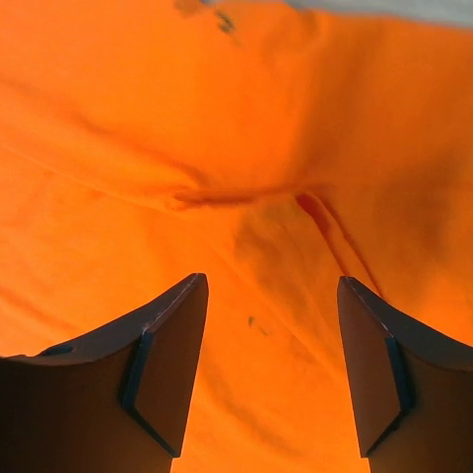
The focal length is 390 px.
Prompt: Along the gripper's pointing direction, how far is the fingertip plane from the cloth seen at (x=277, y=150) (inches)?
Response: 2.3 in

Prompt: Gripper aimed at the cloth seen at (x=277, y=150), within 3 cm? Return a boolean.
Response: true

